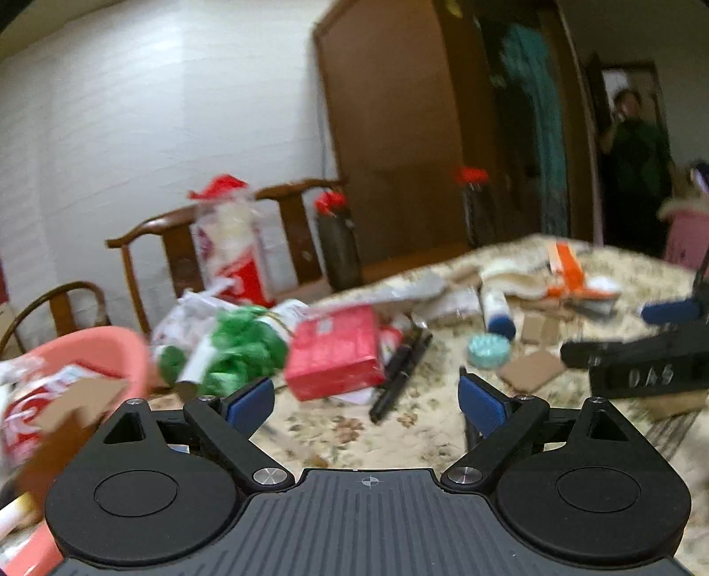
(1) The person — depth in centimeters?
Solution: It's roughly 149.4cm from the lens.
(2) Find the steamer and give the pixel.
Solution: The camera can't see the steamer from here.
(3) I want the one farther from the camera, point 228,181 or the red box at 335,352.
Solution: Point 228,181 is more distant.
